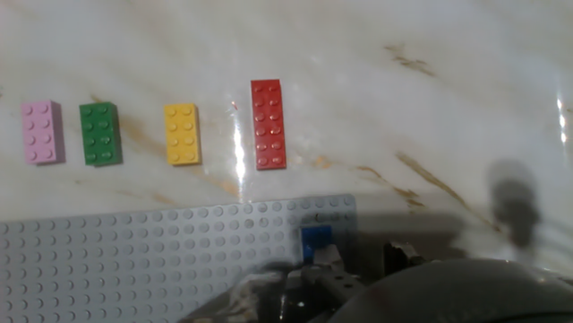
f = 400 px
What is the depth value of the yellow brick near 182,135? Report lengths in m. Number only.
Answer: 0.217
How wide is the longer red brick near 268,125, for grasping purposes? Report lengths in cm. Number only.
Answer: 1.6
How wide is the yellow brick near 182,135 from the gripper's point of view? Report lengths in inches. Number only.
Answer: 0.7
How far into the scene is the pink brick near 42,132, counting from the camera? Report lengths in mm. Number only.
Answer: 214
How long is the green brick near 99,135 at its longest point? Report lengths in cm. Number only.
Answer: 3.3
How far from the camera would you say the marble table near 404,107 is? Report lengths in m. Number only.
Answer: 0.232
